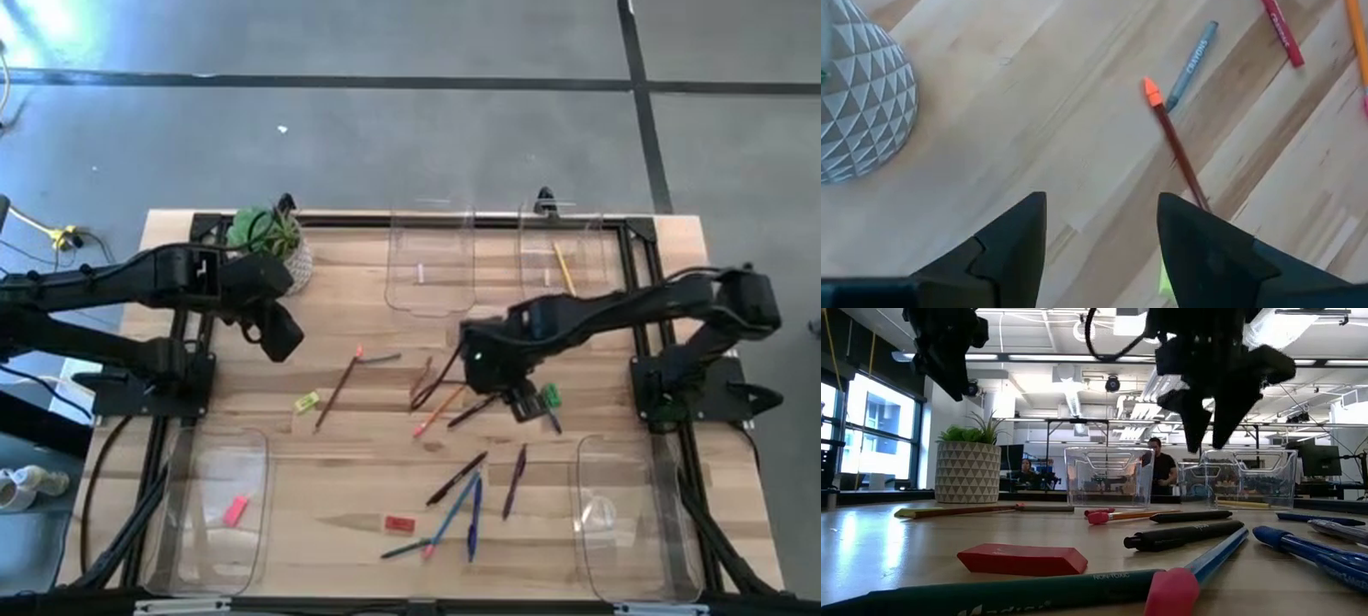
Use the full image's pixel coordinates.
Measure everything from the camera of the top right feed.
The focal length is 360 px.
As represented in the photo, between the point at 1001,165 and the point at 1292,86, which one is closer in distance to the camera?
the point at 1001,165

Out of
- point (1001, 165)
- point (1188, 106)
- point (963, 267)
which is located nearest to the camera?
point (963, 267)

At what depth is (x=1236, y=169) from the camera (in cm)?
30.2

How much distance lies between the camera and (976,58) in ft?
0.926

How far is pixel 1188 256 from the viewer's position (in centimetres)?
8.6

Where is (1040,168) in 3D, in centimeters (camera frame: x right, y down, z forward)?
(-4.3, 1.1, 28.3)

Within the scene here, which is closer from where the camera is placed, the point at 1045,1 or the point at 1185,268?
the point at 1185,268

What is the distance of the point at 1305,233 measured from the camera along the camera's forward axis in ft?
1.000

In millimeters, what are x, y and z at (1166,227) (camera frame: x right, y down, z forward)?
(20, 20, 100)

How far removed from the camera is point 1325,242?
12.05 inches

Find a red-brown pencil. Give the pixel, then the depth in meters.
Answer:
[1179,152], 0.295 meters

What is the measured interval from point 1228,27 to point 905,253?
0.324 metres

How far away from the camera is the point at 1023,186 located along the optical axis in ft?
0.919

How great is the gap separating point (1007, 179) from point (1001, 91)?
0.233ft

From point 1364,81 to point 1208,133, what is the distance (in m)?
0.149

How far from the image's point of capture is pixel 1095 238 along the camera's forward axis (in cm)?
28.4

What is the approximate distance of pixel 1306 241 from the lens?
0.304 m

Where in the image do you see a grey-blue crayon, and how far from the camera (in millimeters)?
(1191, 58), 302 millimeters

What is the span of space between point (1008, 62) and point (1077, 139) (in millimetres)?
84
